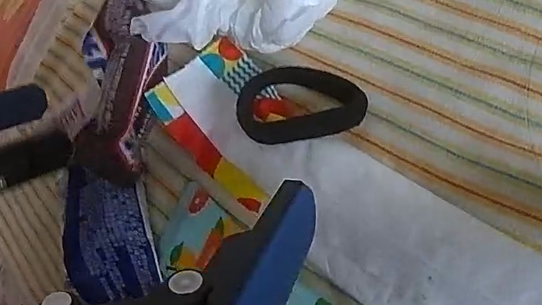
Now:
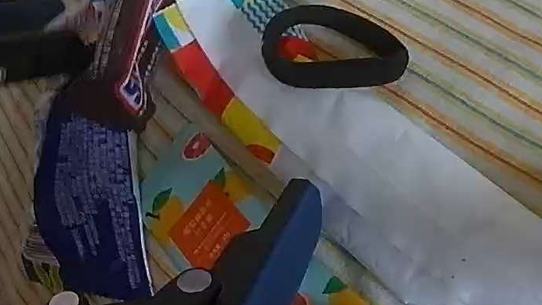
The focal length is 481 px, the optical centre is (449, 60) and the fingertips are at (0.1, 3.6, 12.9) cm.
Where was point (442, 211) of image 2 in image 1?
[408, 237]
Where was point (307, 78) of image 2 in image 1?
[280, 134]
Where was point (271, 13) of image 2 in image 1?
[247, 78]
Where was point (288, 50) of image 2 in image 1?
[261, 110]
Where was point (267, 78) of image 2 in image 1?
[245, 138]
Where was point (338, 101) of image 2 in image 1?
[308, 150]
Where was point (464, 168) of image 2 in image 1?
[426, 197]
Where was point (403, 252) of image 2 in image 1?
[379, 277]
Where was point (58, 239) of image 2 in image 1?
[89, 288]
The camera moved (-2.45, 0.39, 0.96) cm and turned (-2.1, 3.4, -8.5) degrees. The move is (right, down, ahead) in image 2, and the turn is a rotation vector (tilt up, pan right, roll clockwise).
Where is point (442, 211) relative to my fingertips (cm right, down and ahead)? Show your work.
Match in image 1: (408, 237)
Lens distortion: small
With the camera's turn undone = (408, 237) rotated by (2.1, -3.4, 8.5) degrees = (355, 209)
Shift in x = 355 - 442 = -87 px
Pixels from centre = 355 - 449 = -94 px
Depth = (focal length · move right - pixels from centre · move ahead) / shift = (481 · (-2.45) - (-94) · 0.96) / (-87) = (-1178.45 - (-90.24)) / (-87) = -1088.21 / (-87) = 12.5 cm
Right of the camera ≈ -0.2 cm
Down from the camera ≈ 4.1 cm
From the fingertips = (right, down, depth) - fingertips = (-0.2, 4.1, 12.5) - (0.1, 3.6, 12.9) = (-0.3, 0.5, -0.4) cm
Would closing now pinch that exact spot? yes
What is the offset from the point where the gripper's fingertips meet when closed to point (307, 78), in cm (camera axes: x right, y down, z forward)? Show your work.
Match in image 1: (280, 134)
Lens distortion: too large to triangulate
Estimated depth ≈ 12.5 cm
Right of the camera = (x - centre x) · depth / focal length = (307 - 449) · 12.5 / 481 = -3.7 cm
Down from the camera = (y - centre y) · depth / focal length = (78 - 60) · 12.5 / 481 = 0.5 cm
From the fingertips = (right, down, depth) - fingertips = (-3.7, 0.5, 12.5) - (0.1, 3.6, 12.9) = (-3.8, -3.1, -0.4) cm
Would closing now pinch that exact spot? no
